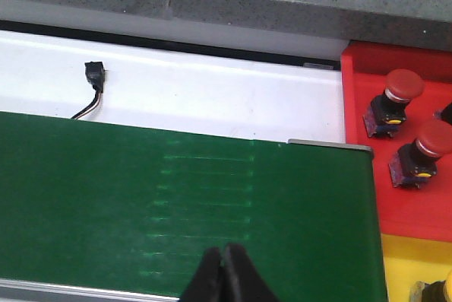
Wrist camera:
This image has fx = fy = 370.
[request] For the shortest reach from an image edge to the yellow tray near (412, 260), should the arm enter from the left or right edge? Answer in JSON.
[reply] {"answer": "right"}
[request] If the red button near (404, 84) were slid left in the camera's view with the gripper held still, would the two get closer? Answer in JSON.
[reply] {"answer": "yes"}
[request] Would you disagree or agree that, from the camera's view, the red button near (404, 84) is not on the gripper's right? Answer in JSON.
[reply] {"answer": "disagree"}
